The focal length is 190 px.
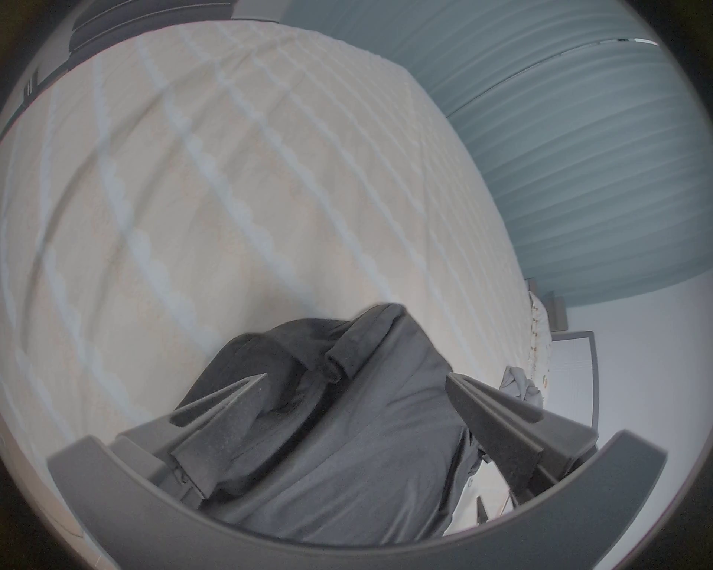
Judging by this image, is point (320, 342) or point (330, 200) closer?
point (320, 342)

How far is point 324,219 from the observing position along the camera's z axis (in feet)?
0.56

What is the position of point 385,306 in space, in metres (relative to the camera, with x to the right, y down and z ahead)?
(0.030, 0.022, 0.191)

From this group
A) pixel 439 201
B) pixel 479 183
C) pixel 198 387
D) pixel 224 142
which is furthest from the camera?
pixel 479 183

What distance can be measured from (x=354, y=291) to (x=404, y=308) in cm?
6.7

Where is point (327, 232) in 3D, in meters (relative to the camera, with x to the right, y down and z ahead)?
(-0.025, -0.048, 0.172)

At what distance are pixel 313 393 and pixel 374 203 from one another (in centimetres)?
20.6

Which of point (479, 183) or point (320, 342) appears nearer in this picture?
point (320, 342)

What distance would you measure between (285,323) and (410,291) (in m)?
0.15

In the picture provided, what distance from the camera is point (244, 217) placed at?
0.426 ft

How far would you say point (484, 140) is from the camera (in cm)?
83.4

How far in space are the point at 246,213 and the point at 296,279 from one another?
0.215 feet

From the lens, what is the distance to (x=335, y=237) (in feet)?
0.58

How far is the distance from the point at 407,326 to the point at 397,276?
57 millimetres

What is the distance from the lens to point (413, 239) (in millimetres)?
251

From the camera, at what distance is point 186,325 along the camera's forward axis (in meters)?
0.10

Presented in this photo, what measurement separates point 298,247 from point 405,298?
0.13 m

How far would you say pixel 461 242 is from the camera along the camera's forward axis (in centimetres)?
36.0

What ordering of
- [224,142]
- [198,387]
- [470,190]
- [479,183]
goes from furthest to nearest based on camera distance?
[479,183], [470,190], [224,142], [198,387]

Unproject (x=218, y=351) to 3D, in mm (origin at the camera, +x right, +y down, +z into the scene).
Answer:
(-89, 44, 104)

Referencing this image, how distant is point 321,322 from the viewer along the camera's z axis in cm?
15.0

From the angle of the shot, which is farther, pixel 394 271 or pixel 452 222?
pixel 452 222

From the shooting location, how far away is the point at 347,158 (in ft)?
0.68
